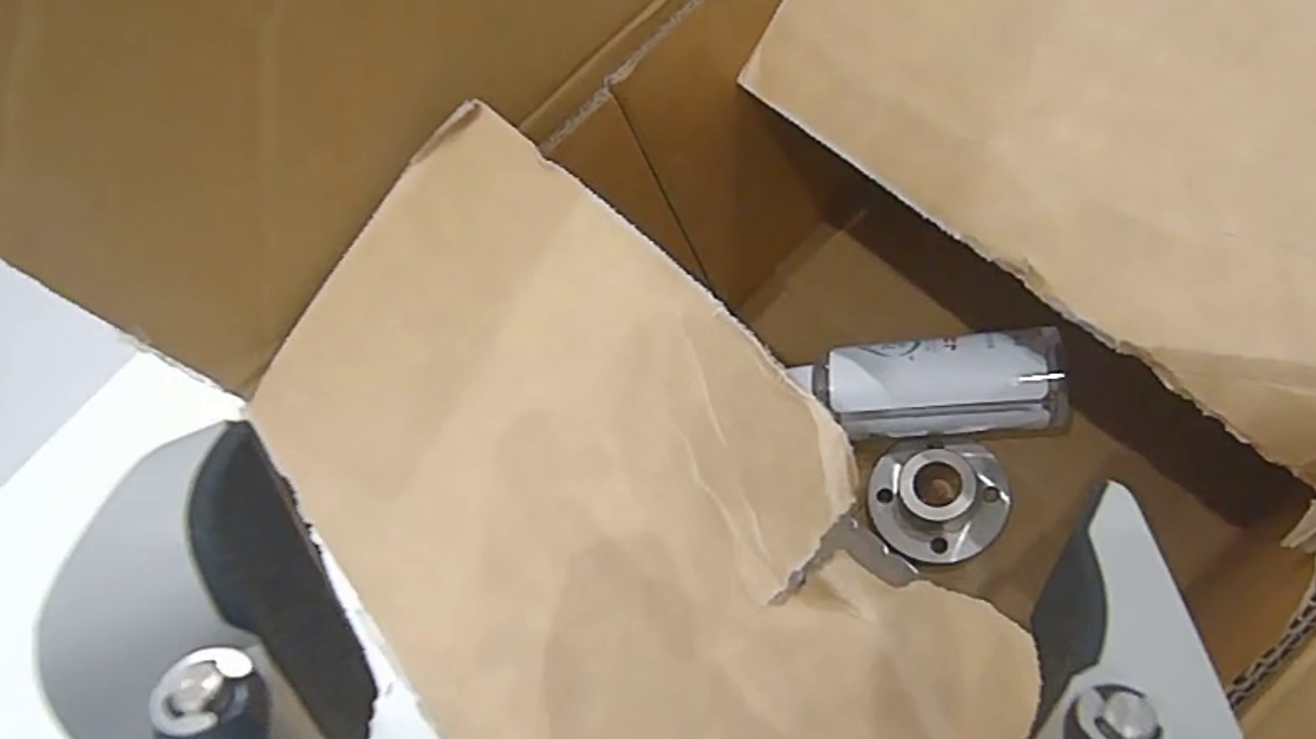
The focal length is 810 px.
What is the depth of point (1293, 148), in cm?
19.2
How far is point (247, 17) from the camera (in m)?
0.190
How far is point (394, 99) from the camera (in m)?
0.224
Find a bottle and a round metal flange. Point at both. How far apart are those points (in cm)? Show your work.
Bottle: at (968, 386), depth ~ 30.9 cm
Round metal flange: at (937, 501), depth ~ 33.1 cm
Offset across the image ~ 4.6 cm
Depth offset = 33.1 - 30.9 = 2.2 cm
Distance = sqrt(offset across the image**2 + depth offset**2) = sqrt(4.6**2 + 2.2**2) = 5.1 cm
